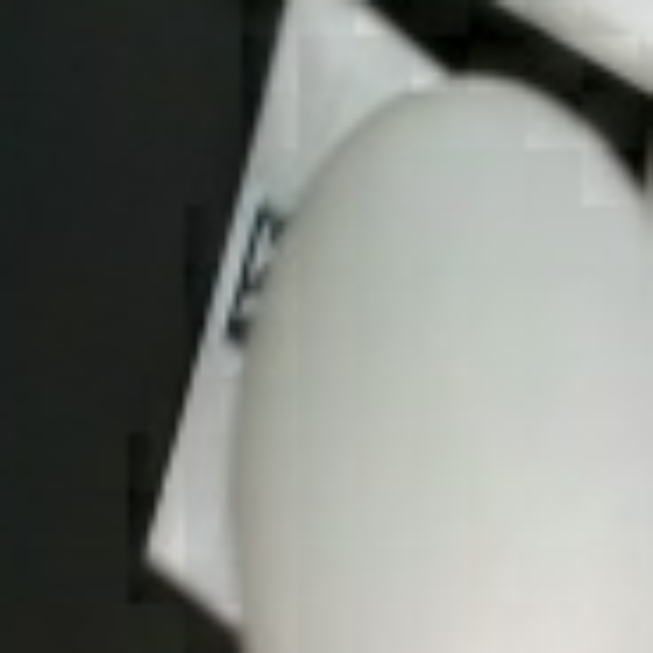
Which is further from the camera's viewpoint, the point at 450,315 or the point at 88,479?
the point at 88,479

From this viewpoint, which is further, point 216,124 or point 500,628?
point 216,124

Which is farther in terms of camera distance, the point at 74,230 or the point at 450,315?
the point at 74,230

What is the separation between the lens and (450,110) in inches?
5.32

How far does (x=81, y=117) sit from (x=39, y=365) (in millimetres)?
34

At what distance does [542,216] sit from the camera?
0.131m

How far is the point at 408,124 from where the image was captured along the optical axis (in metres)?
0.135

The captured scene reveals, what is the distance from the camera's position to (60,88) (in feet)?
0.864

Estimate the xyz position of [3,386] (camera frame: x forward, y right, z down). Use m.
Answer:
(0.263, -0.075, 0.008)

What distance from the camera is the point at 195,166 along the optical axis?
26.4 centimetres

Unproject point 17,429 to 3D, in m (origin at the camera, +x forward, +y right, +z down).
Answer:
(0.263, -0.072, 0.014)

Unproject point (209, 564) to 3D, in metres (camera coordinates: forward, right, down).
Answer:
(0.259, -0.027, 0.031)

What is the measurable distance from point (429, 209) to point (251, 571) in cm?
3.2

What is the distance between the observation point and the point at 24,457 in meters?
0.264

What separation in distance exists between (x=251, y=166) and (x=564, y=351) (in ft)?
0.460

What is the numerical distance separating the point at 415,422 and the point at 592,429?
2.0 cm

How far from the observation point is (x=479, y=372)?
0.413 feet

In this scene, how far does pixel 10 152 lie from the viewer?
10.37 inches

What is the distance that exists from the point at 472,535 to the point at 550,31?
0.474 ft

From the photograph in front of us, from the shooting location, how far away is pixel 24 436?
0.263m

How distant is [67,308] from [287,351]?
143 mm
